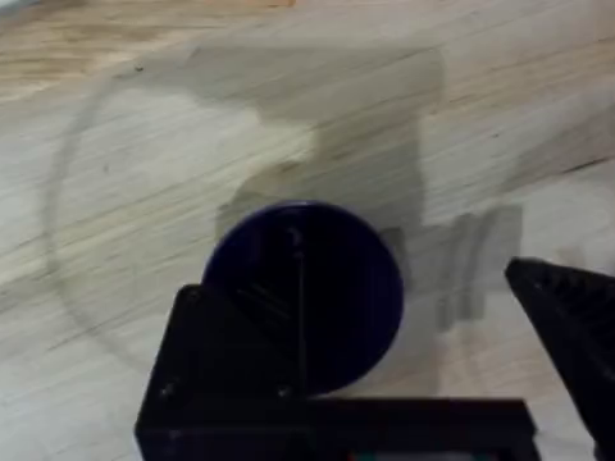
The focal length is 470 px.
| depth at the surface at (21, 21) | 24.6cm. |
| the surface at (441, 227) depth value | 27.9cm. |
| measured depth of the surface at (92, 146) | 25.8cm. |
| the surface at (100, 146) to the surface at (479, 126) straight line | 21.5cm. |
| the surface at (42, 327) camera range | 27.1cm. |
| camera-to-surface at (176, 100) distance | 25.8cm. |
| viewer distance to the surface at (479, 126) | 27.1cm. |
